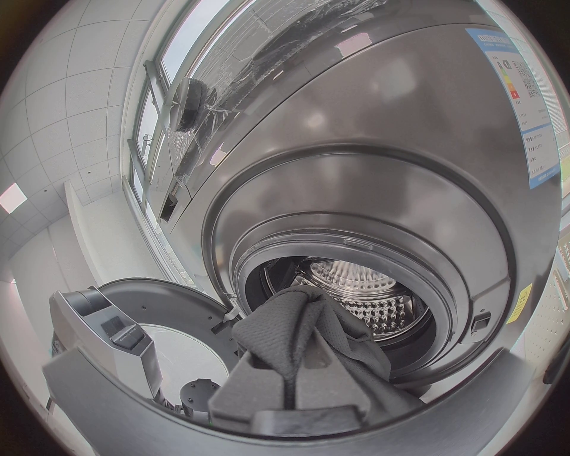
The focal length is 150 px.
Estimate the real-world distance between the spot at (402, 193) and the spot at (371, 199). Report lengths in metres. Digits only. 0.021
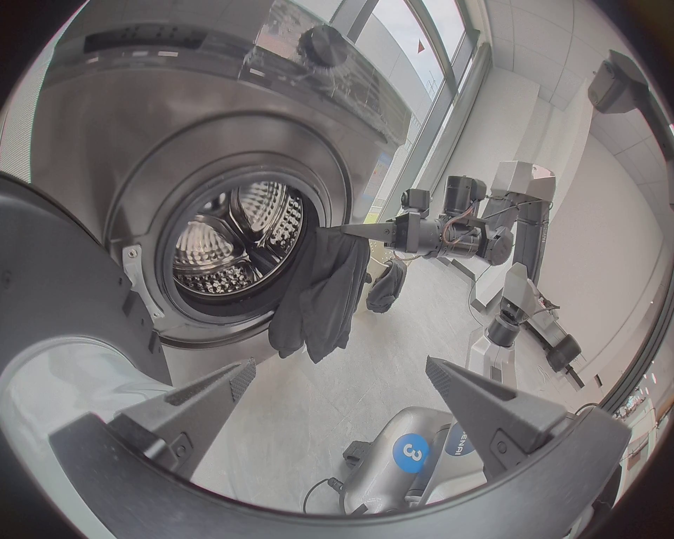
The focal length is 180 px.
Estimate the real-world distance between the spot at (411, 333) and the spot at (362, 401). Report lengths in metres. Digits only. 0.539
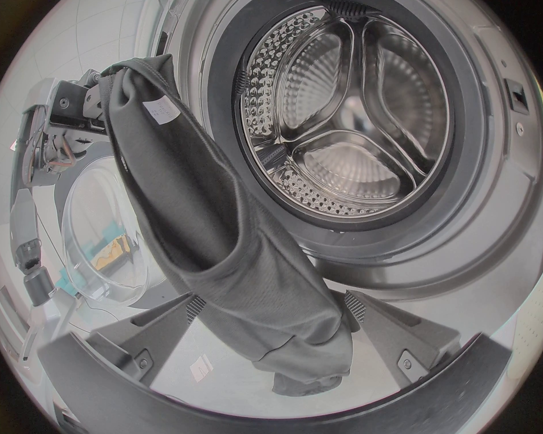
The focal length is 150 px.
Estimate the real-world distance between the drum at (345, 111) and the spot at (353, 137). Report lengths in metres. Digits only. 0.069
